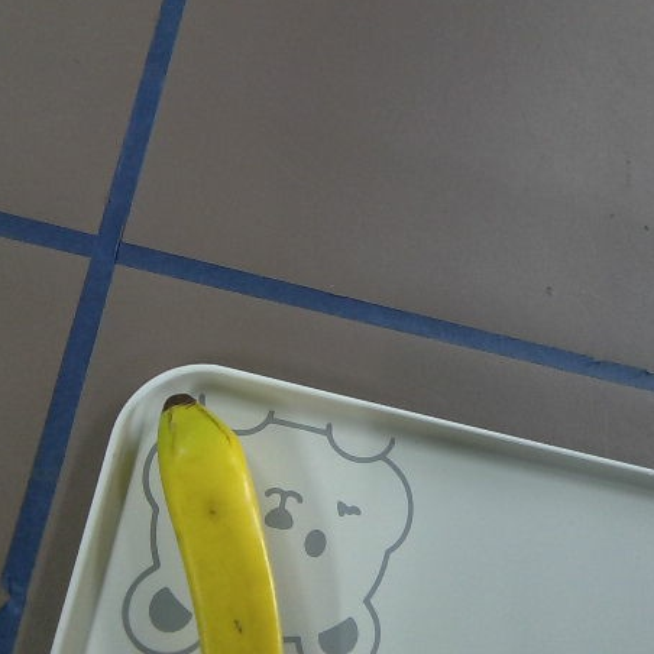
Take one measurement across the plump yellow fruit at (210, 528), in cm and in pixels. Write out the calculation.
Actual size ≈ 2.8 cm
Endpoints: (177, 536), (259, 517)
Size in pixels = √((259 - 177)² + (536 - 517)²) = 84 px
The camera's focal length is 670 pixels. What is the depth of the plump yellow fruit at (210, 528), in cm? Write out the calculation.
Depth = focal length × actual size / size in pixels = 670 × 2.8 / 84 = 22.3 cm
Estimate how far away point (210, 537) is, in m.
0.230
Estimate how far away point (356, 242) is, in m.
0.309
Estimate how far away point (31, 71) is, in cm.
28.4
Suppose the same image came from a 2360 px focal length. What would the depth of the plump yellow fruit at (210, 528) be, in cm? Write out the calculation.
Depth = focal length × actual size / size in pixels = 2360 × 2.8 / 84 = 78.7 cm
